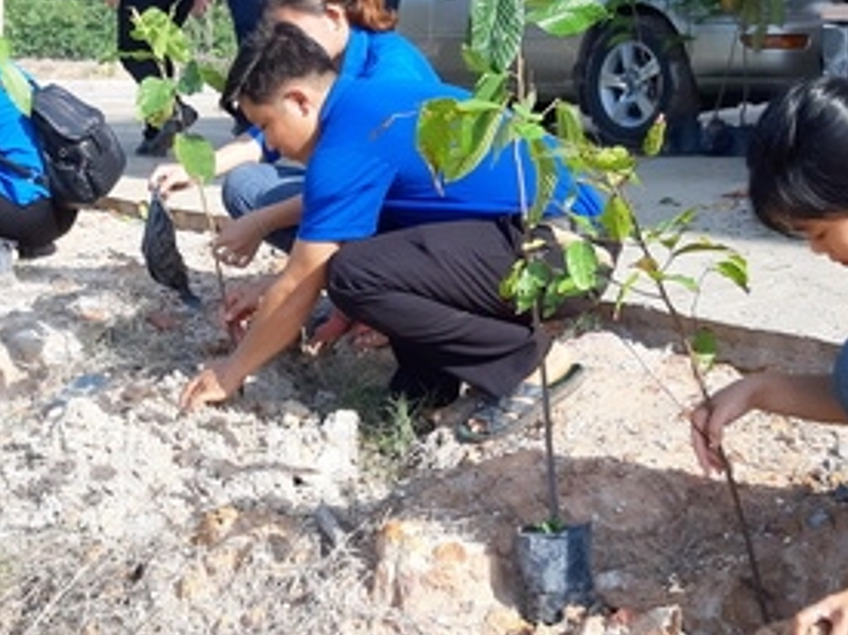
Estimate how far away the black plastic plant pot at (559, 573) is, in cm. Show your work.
Edges: (552, 524), (552, 623)
Physical size ≈ 17.0 cm
Apparent size = 623 - 524 = 99 px
Focal length ≈ 1500 px
Distance from the camera = focal length · physical size / apparent size = 1500 · 17.0 / 99 = 257.6 cm
